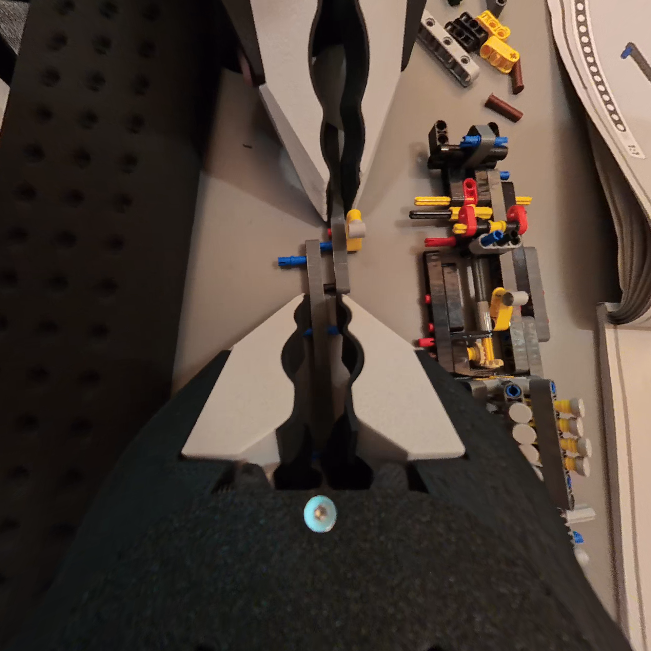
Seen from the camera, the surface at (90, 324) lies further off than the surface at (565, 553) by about 0.080 m.
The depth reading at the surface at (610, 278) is 0.163 m.
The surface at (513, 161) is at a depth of 0.169 m.
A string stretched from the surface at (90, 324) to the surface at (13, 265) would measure 0.047 m.
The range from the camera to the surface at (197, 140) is 0.154 m.
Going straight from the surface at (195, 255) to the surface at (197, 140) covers 0.064 m.
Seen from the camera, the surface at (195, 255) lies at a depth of 0.155 m.
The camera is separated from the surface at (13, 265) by 0.130 m.
